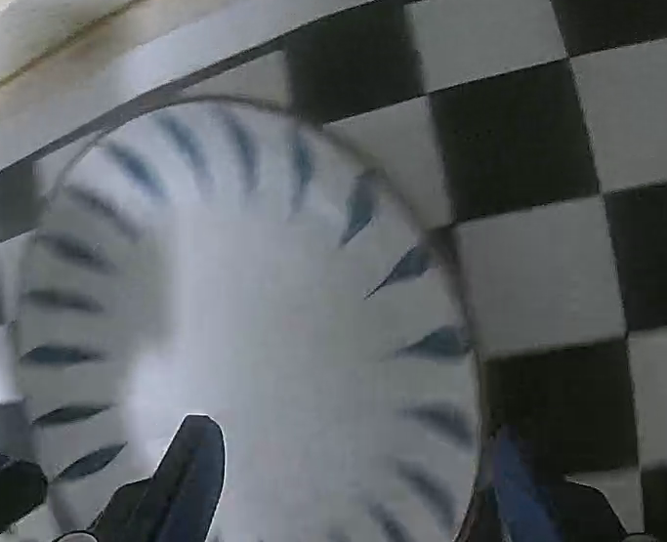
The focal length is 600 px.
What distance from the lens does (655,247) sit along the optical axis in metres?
0.15

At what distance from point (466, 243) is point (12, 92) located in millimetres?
236

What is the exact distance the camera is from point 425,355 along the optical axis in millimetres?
181

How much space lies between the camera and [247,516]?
21.4cm

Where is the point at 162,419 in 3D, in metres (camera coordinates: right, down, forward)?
(-0.069, 0.059, 0.229)

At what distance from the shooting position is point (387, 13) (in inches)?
7.13

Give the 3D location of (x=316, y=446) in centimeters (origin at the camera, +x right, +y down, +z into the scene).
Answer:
(-0.6, 6.0, 19.9)

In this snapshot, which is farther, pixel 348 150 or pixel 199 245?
pixel 199 245

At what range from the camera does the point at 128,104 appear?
229 millimetres

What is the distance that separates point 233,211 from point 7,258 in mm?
143

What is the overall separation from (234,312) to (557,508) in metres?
0.15

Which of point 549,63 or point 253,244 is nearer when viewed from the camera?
point 549,63

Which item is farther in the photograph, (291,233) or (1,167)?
(1,167)

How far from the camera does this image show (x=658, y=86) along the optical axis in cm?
14.7

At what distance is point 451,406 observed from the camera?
179 mm

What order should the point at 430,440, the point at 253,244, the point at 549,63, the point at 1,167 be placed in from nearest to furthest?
the point at 549,63 → the point at 430,440 → the point at 253,244 → the point at 1,167

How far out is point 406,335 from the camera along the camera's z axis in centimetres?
18.4

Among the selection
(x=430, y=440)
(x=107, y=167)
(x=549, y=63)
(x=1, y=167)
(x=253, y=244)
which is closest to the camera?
(x=549, y=63)

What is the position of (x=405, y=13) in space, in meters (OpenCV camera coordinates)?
(0.022, -0.082, 0.178)

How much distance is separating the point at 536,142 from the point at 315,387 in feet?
0.34

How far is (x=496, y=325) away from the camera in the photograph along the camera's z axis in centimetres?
17.2

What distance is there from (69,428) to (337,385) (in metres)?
0.14

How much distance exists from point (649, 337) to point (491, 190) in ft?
0.21
